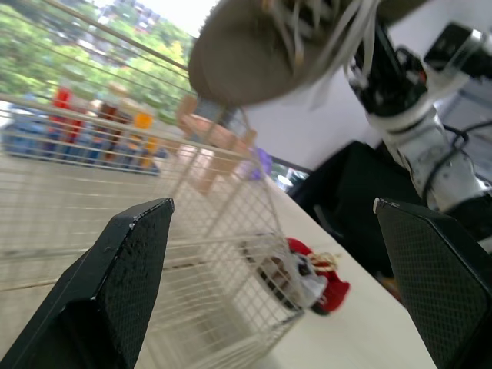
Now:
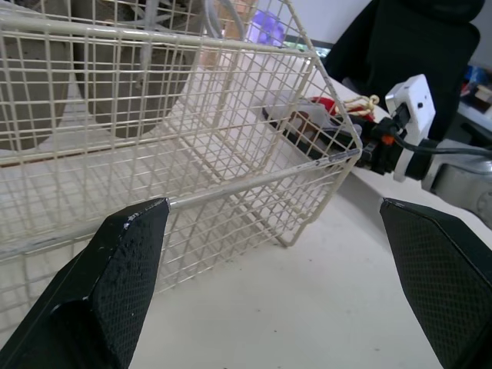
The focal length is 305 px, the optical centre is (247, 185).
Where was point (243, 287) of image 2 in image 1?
out of view
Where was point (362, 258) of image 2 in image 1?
out of view
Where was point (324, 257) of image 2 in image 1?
out of view
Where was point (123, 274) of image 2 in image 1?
on the gripper
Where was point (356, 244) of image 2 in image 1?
out of view
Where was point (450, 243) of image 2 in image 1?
on the gripper
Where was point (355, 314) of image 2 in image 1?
out of view
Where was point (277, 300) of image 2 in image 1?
out of view
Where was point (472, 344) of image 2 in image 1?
on the gripper
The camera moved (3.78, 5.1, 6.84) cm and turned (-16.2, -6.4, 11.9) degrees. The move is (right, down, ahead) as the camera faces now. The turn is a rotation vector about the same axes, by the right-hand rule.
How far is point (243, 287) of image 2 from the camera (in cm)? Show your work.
In image 1: out of view, so can't triangulate
Depth by eye: about 20.2 cm
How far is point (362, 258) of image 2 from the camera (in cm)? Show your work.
In image 1: out of view, so can't triangulate
Depth by eye: about 26.4 cm
